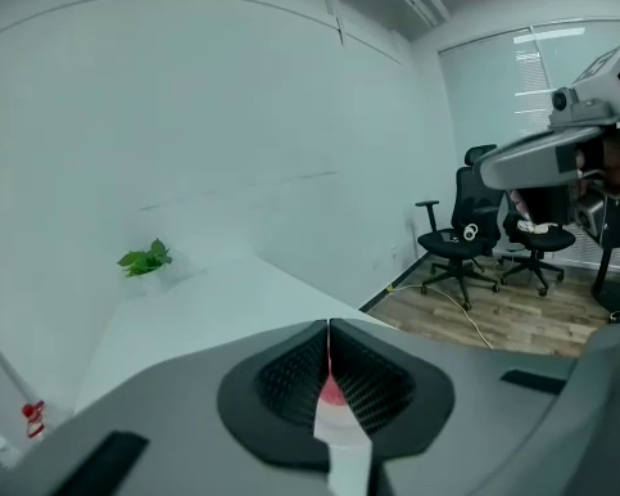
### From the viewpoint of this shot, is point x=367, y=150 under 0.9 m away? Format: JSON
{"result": false}

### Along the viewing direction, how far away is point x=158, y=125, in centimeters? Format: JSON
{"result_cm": 56.4}

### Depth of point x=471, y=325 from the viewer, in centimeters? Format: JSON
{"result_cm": 101.7}

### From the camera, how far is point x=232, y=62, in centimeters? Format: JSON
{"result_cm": 64.1}

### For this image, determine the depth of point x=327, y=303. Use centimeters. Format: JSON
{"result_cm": 45.0}

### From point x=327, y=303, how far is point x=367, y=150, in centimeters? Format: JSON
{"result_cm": 116.0}

